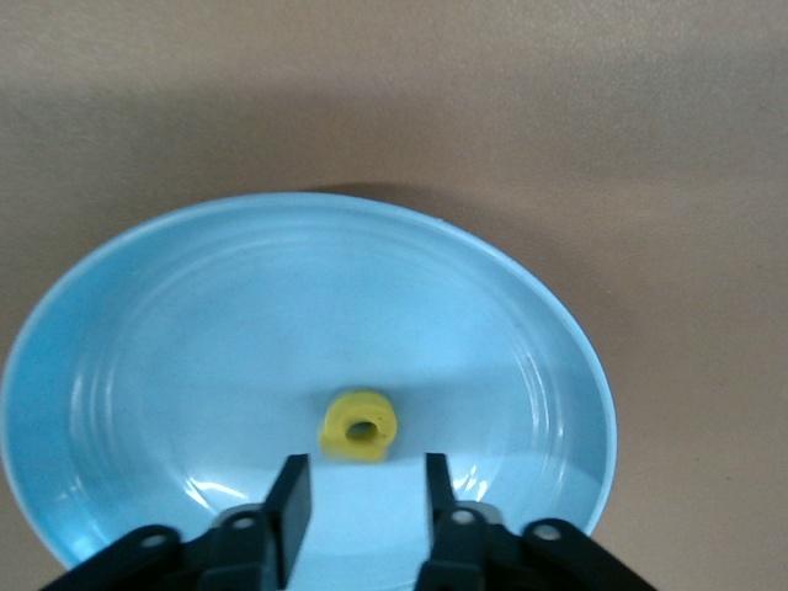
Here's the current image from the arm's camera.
Operator: How far is the blue plate located at (148,319) laterally from where the fingertips are in centimetres? Digits only. Count right as positive.
Robot: -6.6
Operator: Homework: in the wrist camera image, how far above or below the gripper axis is the blue plate located at (148,319) in centimetres? Digits only. Use signs: + is up.
Robot: +5.8
